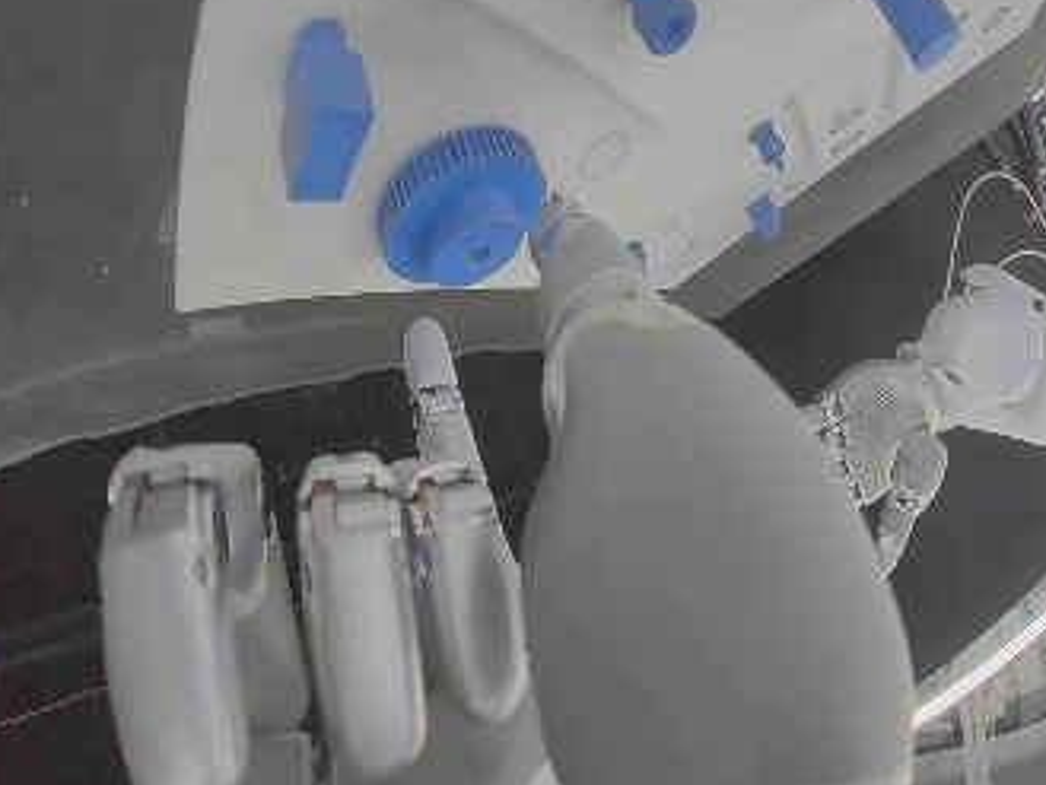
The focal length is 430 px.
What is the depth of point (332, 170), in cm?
7.7
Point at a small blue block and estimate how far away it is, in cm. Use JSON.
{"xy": [325, 109], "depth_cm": 6.6}
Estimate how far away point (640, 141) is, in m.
0.169
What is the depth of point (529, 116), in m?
0.129
